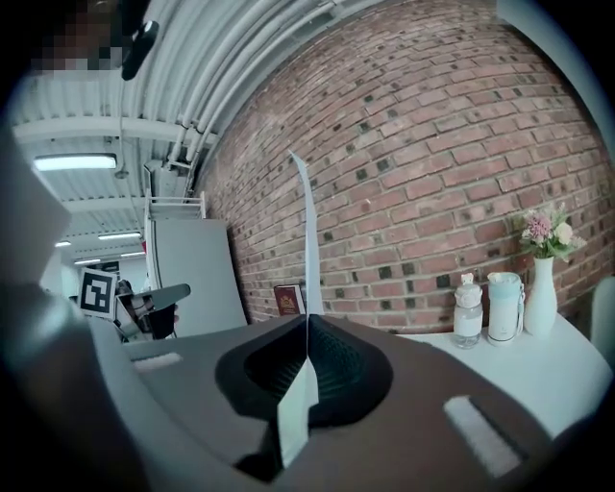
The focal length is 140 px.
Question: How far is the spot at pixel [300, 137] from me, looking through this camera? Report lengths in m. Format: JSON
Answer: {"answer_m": 0.600}

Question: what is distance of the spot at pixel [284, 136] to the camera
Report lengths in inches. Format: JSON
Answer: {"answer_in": 25.9}

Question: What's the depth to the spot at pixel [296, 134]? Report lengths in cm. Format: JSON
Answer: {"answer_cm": 61.1}

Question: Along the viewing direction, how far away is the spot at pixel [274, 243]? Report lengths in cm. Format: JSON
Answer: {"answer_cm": 76.6}

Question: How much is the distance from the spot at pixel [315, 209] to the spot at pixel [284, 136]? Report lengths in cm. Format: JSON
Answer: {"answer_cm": 45.0}

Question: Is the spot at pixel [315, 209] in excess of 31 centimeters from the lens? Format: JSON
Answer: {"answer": true}

